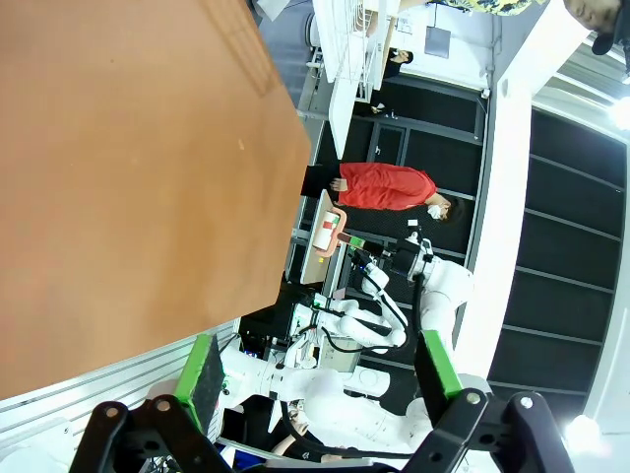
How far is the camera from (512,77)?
3.38 meters

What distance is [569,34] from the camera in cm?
222.8

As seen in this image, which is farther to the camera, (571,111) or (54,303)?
(571,111)

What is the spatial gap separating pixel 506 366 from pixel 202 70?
3.96 m

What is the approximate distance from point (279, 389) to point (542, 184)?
3732 mm

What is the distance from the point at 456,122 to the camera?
3758mm

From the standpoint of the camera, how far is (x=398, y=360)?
357.8 centimetres

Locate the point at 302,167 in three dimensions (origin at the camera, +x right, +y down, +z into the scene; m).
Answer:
(-0.041, -0.256, 1.208)

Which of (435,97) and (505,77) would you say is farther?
(435,97)

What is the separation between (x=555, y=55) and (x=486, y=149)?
1356 mm

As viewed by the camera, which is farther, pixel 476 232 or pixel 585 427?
pixel 476 232

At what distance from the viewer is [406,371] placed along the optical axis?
355.8cm

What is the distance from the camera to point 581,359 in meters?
3.14

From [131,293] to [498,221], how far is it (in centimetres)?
366.6

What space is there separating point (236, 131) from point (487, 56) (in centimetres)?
433.6

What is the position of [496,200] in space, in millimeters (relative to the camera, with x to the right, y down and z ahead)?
(1900, -431, 3387)

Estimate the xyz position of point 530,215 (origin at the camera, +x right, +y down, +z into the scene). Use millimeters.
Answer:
(2332, -287, 3380)

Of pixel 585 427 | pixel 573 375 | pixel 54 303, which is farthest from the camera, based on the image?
pixel 573 375

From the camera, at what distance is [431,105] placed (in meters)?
3.83

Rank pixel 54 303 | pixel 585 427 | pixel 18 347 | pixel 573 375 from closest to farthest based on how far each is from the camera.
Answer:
pixel 18 347, pixel 54 303, pixel 585 427, pixel 573 375

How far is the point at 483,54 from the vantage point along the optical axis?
3.66 meters

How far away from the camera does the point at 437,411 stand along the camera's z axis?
129 mm

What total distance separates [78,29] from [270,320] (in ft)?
6.10
